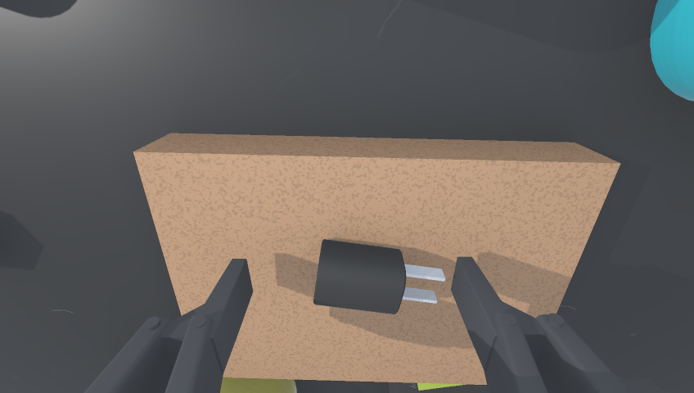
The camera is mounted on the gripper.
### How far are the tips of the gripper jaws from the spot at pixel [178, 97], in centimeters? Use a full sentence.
Right now, the spot at pixel [178, 97] is 11.4 centimeters from the gripper tips.

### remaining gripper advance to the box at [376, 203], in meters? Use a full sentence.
To be level with the box at [376, 203], the gripper must still advance 0.011 meters.

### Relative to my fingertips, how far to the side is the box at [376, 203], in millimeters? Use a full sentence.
Relative to the jaws, the side-to-side position of the box at [376, 203] is 11 millimeters to the right.

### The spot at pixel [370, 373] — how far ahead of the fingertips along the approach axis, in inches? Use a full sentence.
In the pointing direction, the distance still to close between the jaws and the spot at pixel [370, 373] is 0.3 inches.

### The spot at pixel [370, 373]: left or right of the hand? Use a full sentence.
To reach the spot at pixel [370, 373], the hand has to go right.

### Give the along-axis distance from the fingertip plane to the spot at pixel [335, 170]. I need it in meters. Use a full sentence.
To be level with the spot at pixel [335, 170], the gripper must still advance 0.012 meters.

